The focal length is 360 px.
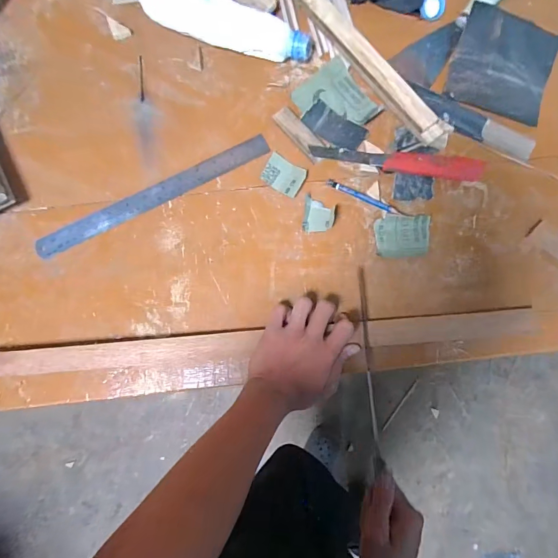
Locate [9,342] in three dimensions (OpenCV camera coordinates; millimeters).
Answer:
(-333, 79, 459)

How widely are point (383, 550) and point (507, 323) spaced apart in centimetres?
29.4

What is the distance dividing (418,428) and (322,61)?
1110 mm

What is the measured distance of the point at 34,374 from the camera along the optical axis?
0.436 m

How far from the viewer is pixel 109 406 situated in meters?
1.205

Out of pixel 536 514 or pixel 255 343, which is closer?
pixel 255 343

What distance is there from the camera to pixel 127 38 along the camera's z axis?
51.1 centimetres

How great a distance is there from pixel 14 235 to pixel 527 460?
147.3cm

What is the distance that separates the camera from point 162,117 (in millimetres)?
495

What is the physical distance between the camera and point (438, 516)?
1116 mm

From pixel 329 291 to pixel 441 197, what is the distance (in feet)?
0.627

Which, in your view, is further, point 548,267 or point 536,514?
point 536,514

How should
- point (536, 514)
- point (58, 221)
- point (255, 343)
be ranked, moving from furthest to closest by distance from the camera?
point (536, 514) > point (58, 221) > point (255, 343)

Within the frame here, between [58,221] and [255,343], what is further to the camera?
[58,221]

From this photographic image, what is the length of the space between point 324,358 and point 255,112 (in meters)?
0.337

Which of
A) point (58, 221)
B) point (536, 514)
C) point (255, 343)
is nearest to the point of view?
point (255, 343)

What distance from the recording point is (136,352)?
17.01 inches

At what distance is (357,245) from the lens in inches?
18.05

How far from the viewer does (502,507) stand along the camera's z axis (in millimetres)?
1121

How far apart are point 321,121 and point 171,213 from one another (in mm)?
232

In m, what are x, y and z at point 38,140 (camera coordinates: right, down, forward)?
(-0.317, -0.183, 0.491)

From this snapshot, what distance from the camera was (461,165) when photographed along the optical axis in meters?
0.457

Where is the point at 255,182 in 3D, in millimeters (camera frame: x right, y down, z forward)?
(-30, -127, 478)
